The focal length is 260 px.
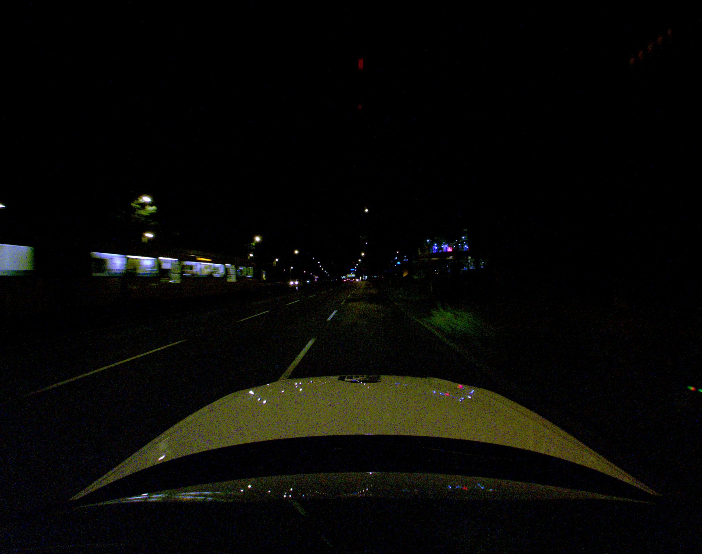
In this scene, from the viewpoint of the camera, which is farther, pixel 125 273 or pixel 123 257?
pixel 123 257

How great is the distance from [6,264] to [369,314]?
1431 cm

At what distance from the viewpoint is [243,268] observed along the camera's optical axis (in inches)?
1126

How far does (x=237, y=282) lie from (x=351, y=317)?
1809cm

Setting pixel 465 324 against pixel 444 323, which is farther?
pixel 444 323

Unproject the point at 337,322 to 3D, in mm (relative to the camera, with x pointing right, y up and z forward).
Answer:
(-648, -1620, 9269)

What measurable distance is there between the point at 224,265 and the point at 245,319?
14.5m

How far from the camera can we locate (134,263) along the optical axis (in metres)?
13.8

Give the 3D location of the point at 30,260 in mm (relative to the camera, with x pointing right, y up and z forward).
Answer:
(-13529, 627, 10911)

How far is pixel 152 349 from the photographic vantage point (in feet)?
19.4

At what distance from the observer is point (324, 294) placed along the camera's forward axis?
24.5 meters

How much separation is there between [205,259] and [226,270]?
8.60ft

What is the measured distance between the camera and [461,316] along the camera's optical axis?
6.77 metres

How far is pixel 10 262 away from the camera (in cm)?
1037

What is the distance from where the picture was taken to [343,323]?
8854 mm

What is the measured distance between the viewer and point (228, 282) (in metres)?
23.0

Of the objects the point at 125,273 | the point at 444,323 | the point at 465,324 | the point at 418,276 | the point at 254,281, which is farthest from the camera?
the point at 418,276

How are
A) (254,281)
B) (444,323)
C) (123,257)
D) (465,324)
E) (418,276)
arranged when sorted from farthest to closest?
(418,276) > (254,281) > (123,257) > (444,323) > (465,324)

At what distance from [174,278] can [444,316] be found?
16650mm

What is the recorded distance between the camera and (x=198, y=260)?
19.1 metres

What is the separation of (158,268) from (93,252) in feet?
12.1

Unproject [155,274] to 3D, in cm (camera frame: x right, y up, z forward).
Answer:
(-1175, 4, 1541)
